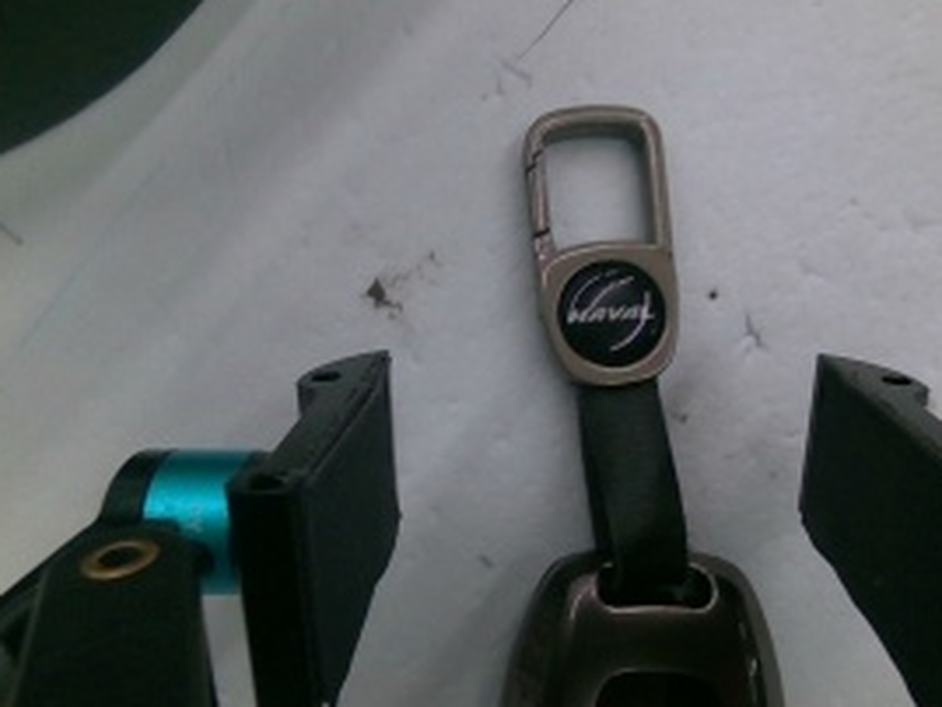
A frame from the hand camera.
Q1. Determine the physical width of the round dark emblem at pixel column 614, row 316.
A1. 0.016 metres

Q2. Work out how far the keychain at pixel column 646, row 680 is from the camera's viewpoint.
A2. 0.102 metres

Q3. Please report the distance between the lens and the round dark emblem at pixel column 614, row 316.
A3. 0.112 metres

